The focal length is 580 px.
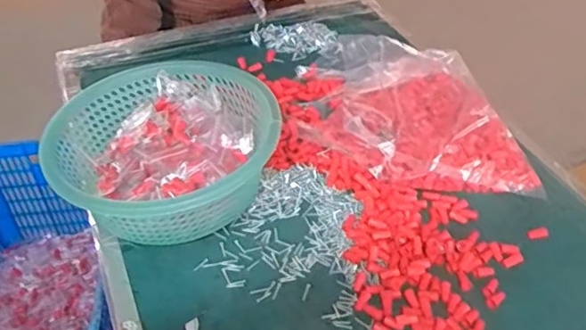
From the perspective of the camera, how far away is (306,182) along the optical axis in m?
0.765

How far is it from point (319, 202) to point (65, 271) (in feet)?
3.604

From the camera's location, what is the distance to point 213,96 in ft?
2.630

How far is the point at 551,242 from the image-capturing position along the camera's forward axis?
0.704 meters

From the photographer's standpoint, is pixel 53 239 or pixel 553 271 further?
pixel 53 239

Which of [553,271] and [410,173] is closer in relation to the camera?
[553,271]

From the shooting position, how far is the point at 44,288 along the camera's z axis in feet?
5.088

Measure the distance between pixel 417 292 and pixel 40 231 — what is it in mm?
1438

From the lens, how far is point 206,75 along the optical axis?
804 millimetres

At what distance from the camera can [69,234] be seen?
177.2 centimetres

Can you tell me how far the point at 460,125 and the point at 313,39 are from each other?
1.223 ft

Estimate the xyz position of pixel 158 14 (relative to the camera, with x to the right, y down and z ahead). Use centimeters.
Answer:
(-27.8, -31.1, 120.7)

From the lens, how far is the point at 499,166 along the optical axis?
0.760 meters

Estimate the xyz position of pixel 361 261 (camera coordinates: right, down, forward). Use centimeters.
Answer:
(7.8, 11.1, 66.8)

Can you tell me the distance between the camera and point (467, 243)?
2.251 ft

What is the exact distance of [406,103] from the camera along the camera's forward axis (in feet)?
2.871

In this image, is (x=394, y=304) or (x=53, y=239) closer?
(x=394, y=304)

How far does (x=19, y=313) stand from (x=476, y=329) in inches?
50.26

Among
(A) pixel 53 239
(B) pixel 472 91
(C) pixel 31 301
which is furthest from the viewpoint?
(A) pixel 53 239

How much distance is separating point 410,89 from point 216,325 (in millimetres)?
482

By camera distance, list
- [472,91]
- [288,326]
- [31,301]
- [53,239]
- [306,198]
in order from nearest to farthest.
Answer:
[288,326] < [306,198] < [472,91] < [31,301] < [53,239]

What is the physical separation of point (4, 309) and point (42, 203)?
1.108 feet

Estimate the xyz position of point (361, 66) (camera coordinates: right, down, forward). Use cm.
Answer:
(10.5, -15.2, 89.9)
